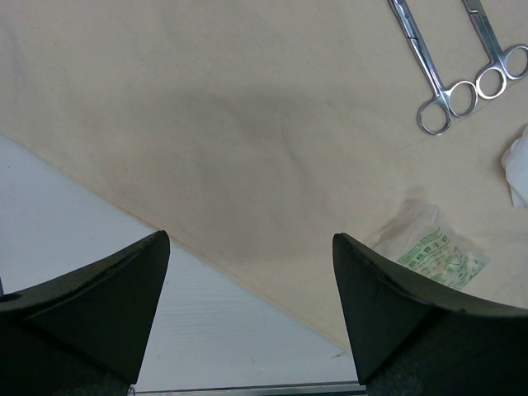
fingertip-to-cloth sheet located at (248, 125) distance: 135 mm
